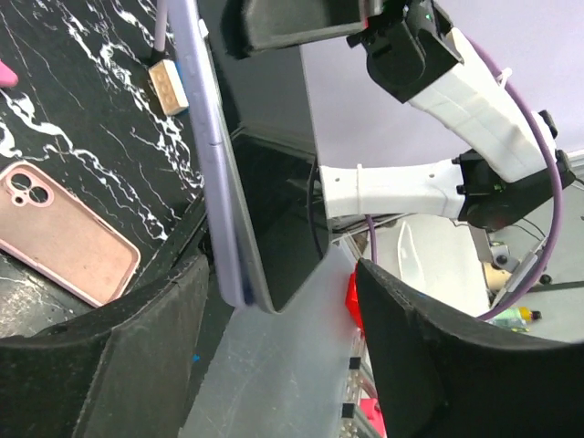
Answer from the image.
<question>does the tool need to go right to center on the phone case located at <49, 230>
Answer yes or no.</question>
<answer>No.</answer>
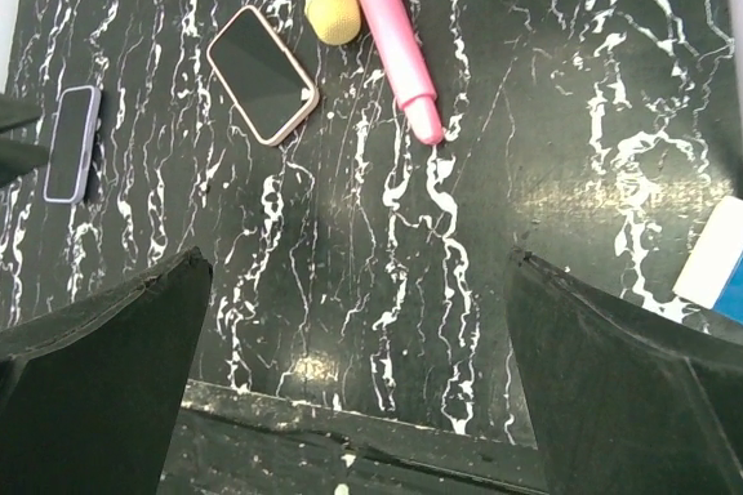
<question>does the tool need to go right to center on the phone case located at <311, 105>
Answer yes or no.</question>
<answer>No.</answer>
